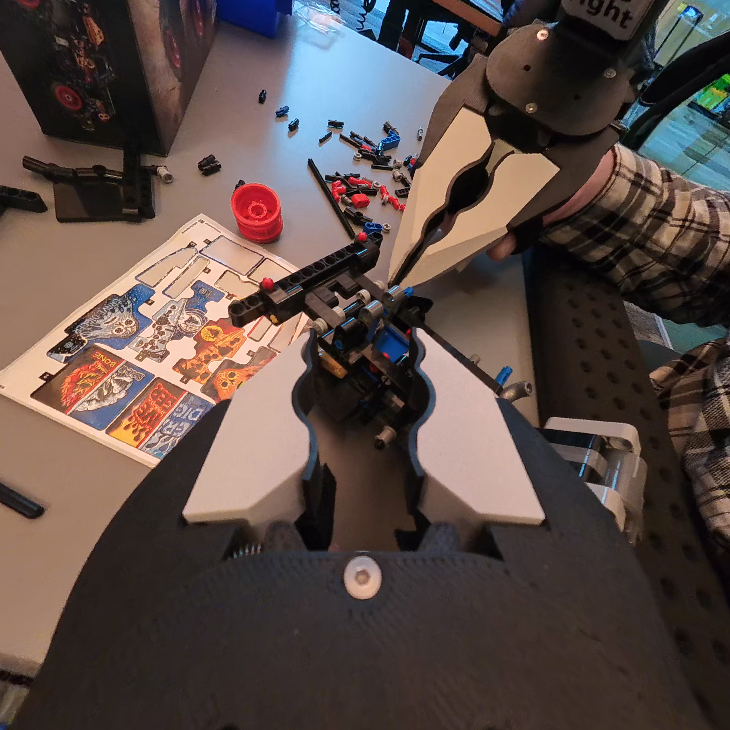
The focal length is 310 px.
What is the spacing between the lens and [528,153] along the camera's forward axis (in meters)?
0.171

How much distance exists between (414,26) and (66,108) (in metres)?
2.460

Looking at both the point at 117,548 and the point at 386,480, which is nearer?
the point at 117,548

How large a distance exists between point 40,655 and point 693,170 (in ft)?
16.665

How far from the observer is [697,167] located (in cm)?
320.8

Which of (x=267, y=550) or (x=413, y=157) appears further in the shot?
(x=413, y=157)

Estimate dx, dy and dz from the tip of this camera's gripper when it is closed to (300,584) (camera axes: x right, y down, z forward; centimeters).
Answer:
(-1.0, 5.0, -10.3)

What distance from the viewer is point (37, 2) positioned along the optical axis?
0.504ft

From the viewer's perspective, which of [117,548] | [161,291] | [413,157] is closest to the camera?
[117,548]

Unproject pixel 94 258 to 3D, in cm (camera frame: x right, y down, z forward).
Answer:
(-15.2, -6.0, 17.2)

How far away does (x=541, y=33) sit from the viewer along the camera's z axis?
16.1 centimetres

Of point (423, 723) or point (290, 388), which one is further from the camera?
point (290, 388)

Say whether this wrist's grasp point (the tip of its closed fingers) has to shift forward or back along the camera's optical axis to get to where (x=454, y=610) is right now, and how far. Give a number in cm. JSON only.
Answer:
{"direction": "back", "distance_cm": 10.6}

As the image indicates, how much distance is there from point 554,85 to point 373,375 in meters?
0.176

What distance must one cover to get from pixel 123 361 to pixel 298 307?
9.1cm

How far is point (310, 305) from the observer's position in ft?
0.467

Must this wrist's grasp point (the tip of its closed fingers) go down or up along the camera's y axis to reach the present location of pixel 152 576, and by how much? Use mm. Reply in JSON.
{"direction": "down", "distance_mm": 52}

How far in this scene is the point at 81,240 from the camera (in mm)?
174

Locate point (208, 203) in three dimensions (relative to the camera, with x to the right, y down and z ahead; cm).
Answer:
(-11.0, -11.4, 21.6)

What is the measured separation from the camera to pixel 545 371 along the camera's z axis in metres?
0.227

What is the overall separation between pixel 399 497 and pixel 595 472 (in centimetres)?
8.8

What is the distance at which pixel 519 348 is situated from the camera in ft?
0.796

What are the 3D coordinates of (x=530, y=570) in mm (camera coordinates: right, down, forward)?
(29, 36, 53)

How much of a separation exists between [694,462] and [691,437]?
20 millimetres

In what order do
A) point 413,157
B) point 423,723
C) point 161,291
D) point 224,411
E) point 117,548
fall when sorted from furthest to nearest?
point 413,157 → point 161,291 → point 224,411 → point 117,548 → point 423,723

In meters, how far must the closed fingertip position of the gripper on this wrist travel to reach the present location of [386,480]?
0.079

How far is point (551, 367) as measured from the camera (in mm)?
225
